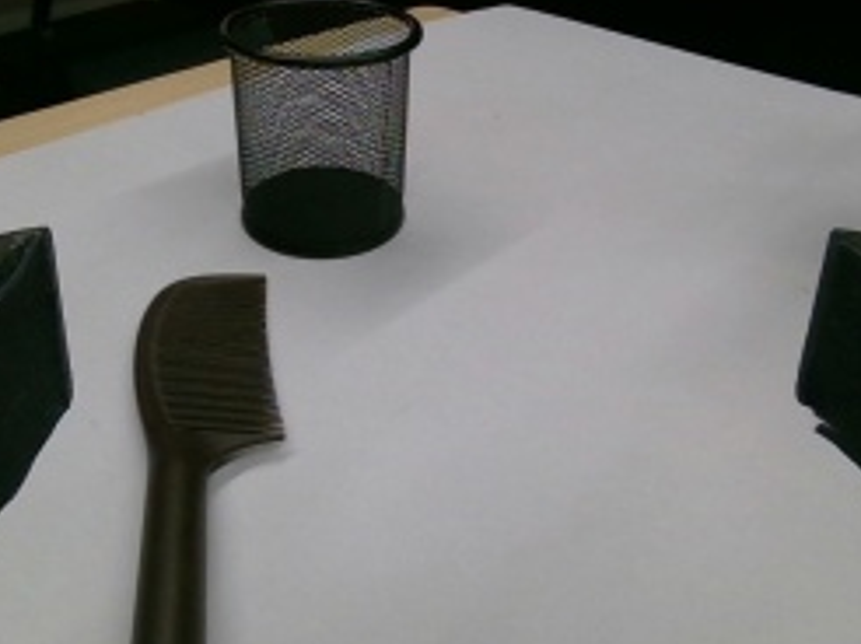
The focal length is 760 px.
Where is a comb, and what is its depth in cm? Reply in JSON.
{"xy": [201, 362], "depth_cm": 29.1}
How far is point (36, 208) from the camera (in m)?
0.40
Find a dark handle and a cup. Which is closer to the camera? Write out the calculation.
Dark handle: at (169, 568), depth ≈ 20.6 cm
Cup: at (337, 194), depth ≈ 34.6 cm
Compare the depths: 20.6 < 34.6
Answer: dark handle
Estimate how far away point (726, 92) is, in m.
0.55
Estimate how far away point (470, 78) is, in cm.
56.2
